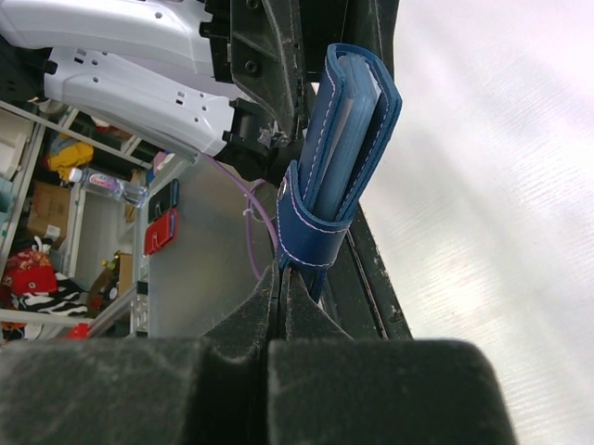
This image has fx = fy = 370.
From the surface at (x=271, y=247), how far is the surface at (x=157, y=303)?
Somewhere around 35.5 cm.
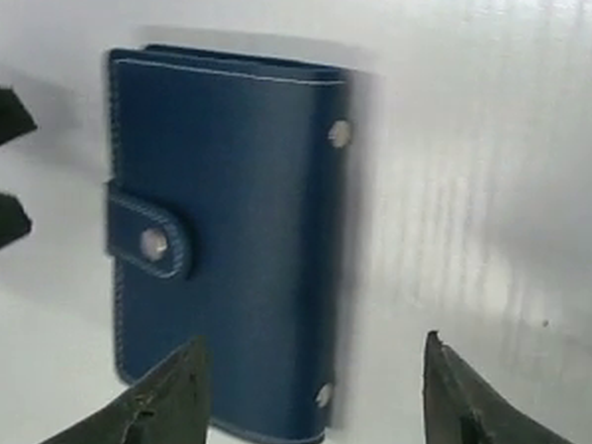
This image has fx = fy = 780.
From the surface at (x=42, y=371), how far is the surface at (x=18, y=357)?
Somewhere around 1.6 cm.
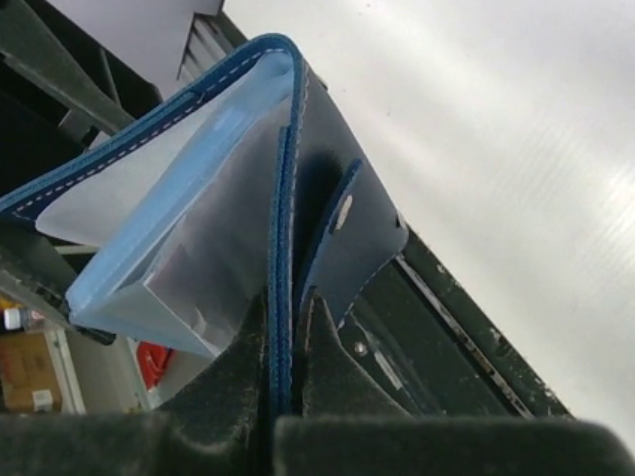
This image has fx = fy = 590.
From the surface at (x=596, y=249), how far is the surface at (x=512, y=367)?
Somewhere around 9.6 cm.
